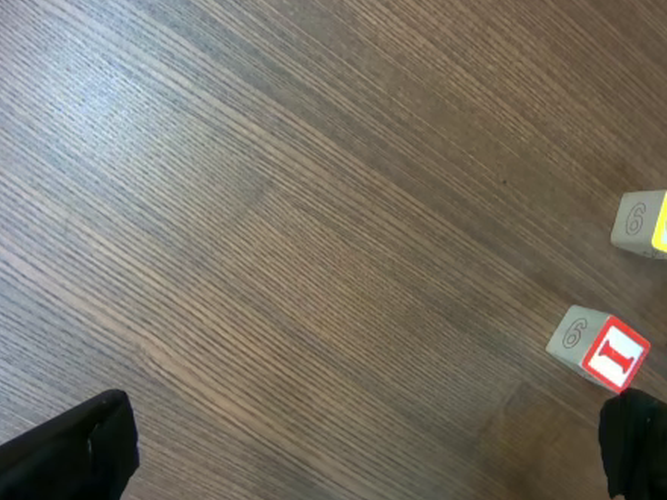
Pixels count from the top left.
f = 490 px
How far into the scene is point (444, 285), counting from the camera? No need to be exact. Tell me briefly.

Looks like 245 mm.

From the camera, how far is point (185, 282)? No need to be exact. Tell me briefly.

Somewhere near 229 mm.

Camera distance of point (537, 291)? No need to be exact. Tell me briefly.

Around 252 mm.

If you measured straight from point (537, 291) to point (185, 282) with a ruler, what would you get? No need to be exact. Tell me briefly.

Straight line: 176 mm.

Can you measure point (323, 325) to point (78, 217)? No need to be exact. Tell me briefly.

Best guess: 118 mm.

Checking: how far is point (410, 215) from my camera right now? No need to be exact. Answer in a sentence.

I'd estimate 241 mm.

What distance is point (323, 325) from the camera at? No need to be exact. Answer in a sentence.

It's roughly 238 mm from the lens.

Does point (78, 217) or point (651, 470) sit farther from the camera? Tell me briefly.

Point (78, 217).

